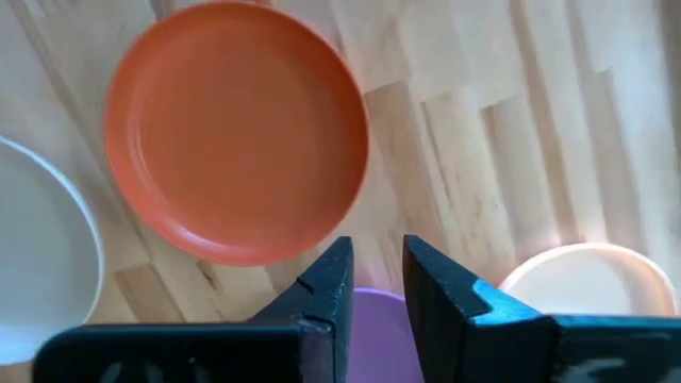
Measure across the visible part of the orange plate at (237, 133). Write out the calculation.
Physical span ~ 19.7 cm
Edge pixels: (106, 133), (367, 133)
Apparent span = 367 - 106 = 261 px
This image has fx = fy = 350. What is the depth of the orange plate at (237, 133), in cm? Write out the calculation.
Depth = focal length * physical span / apparent span = 350 * 19.7 / 261 = 26.4 cm
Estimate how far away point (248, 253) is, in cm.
29.0
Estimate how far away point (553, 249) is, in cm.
32.1
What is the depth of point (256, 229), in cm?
29.9
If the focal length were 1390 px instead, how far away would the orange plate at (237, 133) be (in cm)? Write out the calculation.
Depth = focal length * physical span / apparent span = 1390 * 19.7 / 261 = 104.9 cm
